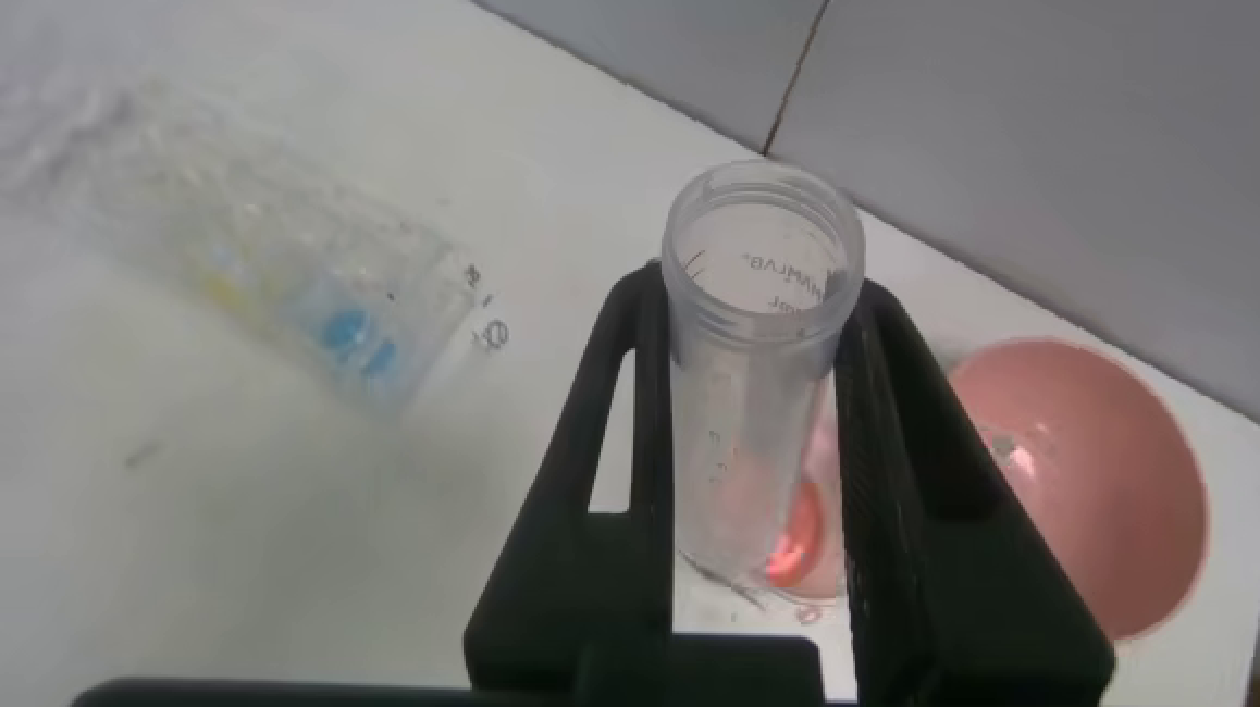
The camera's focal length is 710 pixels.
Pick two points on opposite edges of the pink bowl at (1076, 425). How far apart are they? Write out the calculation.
Actual span ~ 14.2 cm
Edges: (1020, 340), (1184, 597)
Apparent span = sqrt((1184 - 1020)**2 + (597 - 340)**2) = 305 px
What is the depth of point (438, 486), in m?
0.37
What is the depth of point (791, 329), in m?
0.11
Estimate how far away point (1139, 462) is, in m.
0.38
